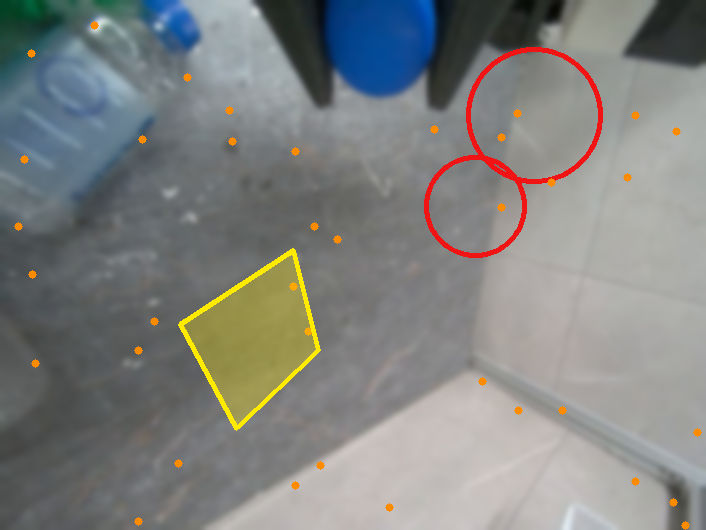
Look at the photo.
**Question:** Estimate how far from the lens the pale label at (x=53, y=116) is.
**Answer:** It's about 0.179 metres away.

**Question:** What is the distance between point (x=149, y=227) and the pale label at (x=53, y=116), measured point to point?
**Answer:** Approximately 0.097 metres.

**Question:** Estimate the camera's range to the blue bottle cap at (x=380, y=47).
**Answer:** 0.069 metres from the camera.

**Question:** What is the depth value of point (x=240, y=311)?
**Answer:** I'd estimate 0.327 metres.

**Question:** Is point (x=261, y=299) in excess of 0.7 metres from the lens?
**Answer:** No

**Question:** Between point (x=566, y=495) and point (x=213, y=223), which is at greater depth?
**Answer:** Point (x=566, y=495) is deeper.

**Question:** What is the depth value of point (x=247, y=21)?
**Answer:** Roughly 0.272 metres.

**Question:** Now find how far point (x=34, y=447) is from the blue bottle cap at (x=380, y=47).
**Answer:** Around 0.356 metres.

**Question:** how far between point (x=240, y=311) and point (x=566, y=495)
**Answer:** approx 0.566 metres

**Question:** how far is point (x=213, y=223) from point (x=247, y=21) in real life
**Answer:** About 0.170 metres apart.

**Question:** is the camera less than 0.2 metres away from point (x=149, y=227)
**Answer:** No

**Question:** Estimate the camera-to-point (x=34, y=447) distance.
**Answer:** 0.254 metres or so.

